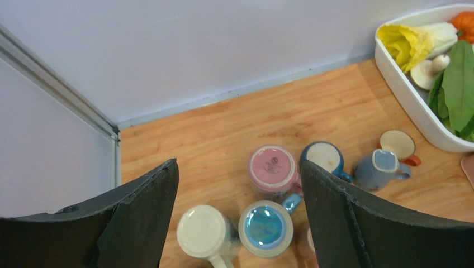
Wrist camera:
what's the side-to-side gap from the fingers to the mug near (x=206, y=231)
4.9 centimetres left

How far must you still advance to be level with the mug near (x=206, y=231)?
about 3.2 centimetres

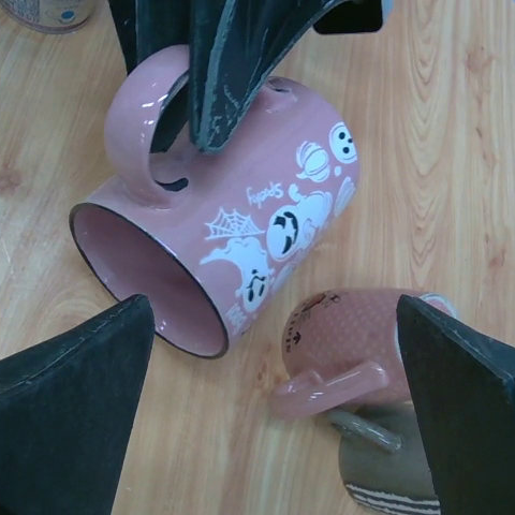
what's the side-to-side gap from the fingers to the mug near (x=197, y=230)
2.4 centimetres left

How far must you still advance to be level with the mug near (x=197, y=230)?
about 3.1 centimetres

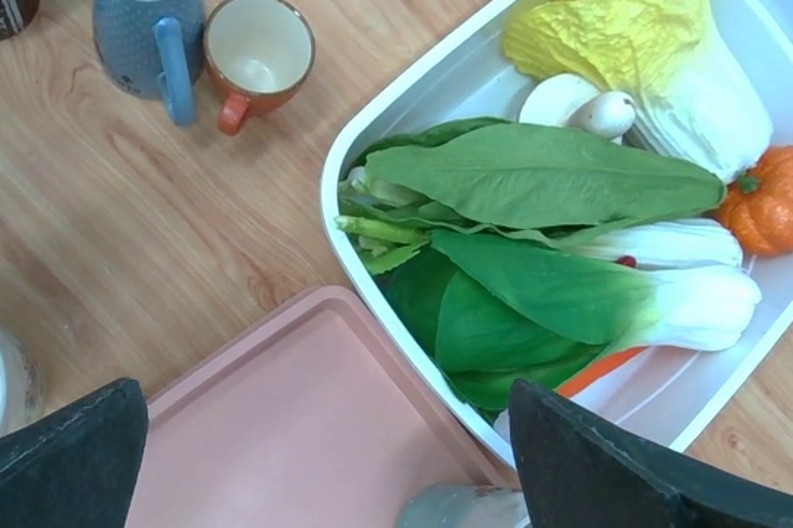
what's the side-to-side gap from the fingers to the small pumpkin
30.9 centimetres right

How far must you still advance to be level with the white bin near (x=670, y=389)?
about 15.0 centimetres

